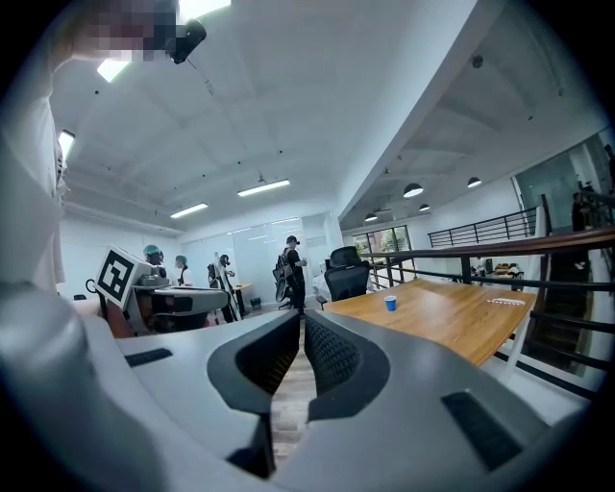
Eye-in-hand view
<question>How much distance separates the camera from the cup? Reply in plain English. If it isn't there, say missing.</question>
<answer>Its depth is about 0.80 m.</answer>
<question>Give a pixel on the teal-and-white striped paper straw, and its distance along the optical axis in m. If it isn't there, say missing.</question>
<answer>missing</answer>
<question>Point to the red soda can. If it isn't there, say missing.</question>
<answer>missing</answer>
